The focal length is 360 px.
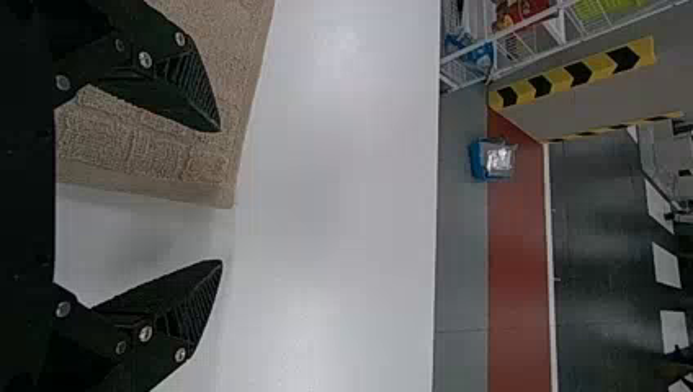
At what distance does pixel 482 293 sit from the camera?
6.243 ft

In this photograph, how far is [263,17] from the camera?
24.5 centimetres

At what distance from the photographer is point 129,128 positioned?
0.185 meters

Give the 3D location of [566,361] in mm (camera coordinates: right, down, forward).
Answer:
(1536, 1200, 2517)

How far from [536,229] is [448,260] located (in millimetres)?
1112

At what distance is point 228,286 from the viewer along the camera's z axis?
0.711 ft

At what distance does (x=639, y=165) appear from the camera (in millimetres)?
4940

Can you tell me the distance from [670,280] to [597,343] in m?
3.856

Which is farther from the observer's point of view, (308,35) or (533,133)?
(533,133)

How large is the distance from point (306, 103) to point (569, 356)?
3.085m

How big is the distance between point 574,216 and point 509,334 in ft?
5.030

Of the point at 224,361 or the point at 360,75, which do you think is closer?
the point at 224,361

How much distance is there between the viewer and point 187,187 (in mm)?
201

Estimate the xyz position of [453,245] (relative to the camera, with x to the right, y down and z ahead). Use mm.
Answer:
(508, 257, 1774)

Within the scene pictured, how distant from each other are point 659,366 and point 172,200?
595.9cm

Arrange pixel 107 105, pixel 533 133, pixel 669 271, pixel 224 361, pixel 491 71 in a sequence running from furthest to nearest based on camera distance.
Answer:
1. pixel 669 271
2. pixel 533 133
3. pixel 491 71
4. pixel 224 361
5. pixel 107 105

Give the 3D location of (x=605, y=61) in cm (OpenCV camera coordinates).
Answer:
(126.5, -66.6, 175.2)

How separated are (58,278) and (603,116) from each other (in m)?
2.720

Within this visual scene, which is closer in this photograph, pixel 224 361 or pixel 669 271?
pixel 224 361

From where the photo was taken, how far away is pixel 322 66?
28.7 centimetres

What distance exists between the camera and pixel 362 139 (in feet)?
1.006

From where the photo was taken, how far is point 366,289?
0.289 meters

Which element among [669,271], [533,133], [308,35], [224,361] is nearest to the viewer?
[224,361]
